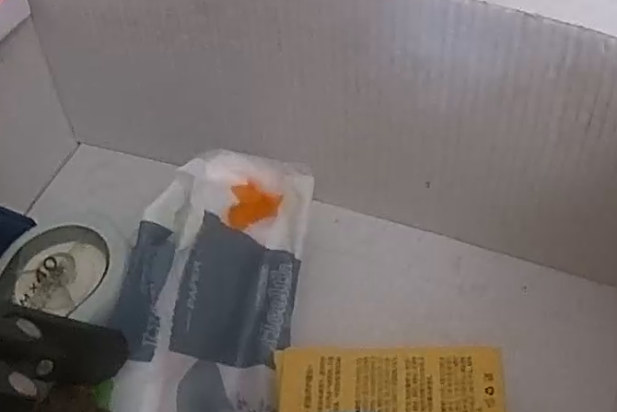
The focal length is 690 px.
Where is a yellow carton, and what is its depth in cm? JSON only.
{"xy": [441, 394], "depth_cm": 20.7}
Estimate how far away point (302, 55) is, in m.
0.235
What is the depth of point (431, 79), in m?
0.221
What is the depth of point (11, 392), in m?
0.129
